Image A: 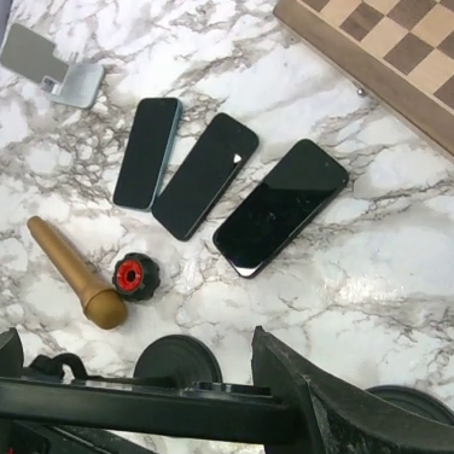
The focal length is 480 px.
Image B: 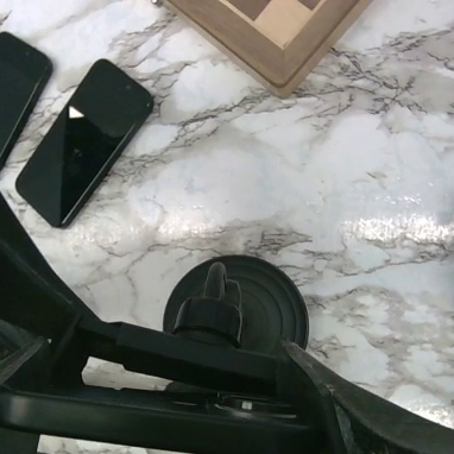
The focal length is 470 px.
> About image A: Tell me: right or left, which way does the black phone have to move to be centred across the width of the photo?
left
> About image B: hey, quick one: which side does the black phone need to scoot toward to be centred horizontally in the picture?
right
